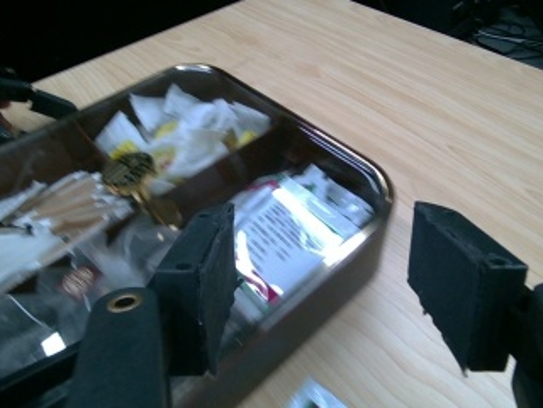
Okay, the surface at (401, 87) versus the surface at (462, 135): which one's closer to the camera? The surface at (462, 135)
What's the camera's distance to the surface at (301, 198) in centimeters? 23.2 cm
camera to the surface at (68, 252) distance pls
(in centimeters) 23.1 cm
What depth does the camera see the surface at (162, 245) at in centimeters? 22.0 cm
